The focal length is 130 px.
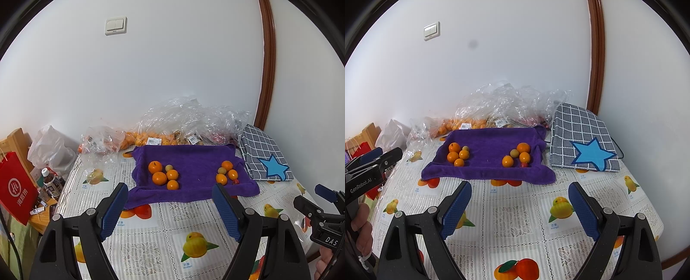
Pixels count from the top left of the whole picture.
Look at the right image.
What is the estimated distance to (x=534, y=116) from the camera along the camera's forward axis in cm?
51.3

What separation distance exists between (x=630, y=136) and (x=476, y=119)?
0.665 metres

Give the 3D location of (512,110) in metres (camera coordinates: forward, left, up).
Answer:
(0.542, 0.032, 0.150)

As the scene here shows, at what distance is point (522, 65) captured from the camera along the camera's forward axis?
1.715 ft

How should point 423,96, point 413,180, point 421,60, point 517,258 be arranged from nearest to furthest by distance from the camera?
point 517,258 → point 413,180 → point 421,60 → point 423,96

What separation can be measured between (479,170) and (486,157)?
85 millimetres

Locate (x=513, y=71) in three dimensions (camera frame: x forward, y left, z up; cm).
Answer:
(53.5, 3.0, 34.3)

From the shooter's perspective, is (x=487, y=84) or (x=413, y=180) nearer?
(x=413, y=180)

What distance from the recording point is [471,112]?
0.557 metres

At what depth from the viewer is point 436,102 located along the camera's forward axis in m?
0.562

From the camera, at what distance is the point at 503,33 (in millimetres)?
421

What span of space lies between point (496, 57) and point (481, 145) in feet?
1.302

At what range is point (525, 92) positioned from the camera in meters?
0.438

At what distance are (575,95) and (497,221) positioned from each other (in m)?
0.669

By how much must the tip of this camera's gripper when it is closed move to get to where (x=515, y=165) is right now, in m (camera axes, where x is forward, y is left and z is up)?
(0.250, 0.013, -0.018)

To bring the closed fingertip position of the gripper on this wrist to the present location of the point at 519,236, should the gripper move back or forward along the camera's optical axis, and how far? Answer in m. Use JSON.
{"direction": "forward", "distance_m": 0.092}

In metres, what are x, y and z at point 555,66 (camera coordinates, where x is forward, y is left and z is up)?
(0.532, -0.168, 0.383)

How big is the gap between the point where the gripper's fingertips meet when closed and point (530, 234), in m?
0.171

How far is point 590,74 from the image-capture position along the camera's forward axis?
55.6cm

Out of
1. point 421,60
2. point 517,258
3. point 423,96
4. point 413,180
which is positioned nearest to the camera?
point 517,258

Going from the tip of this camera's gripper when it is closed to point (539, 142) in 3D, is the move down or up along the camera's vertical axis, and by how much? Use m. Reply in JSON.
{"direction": "up", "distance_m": 0.050}

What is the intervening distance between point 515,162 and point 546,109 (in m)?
0.227

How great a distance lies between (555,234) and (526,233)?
5.9cm

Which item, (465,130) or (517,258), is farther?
(465,130)

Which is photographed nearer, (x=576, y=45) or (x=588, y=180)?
(x=588, y=180)

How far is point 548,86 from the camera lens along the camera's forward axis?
0.591m

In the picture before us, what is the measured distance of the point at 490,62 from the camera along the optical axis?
0.499 m
